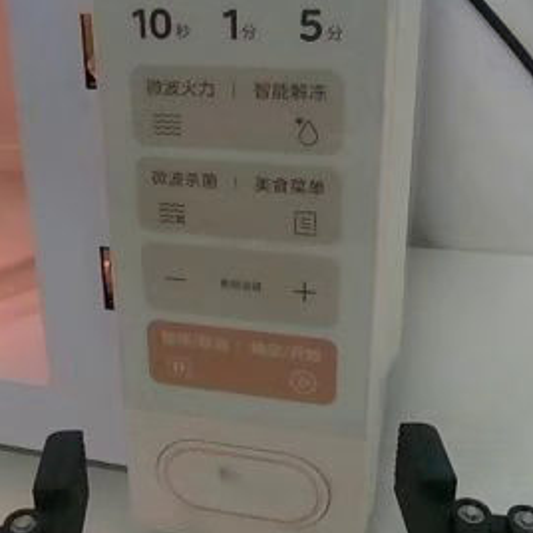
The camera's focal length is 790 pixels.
the button located at (233,480) length estimate = 0.06 metres.
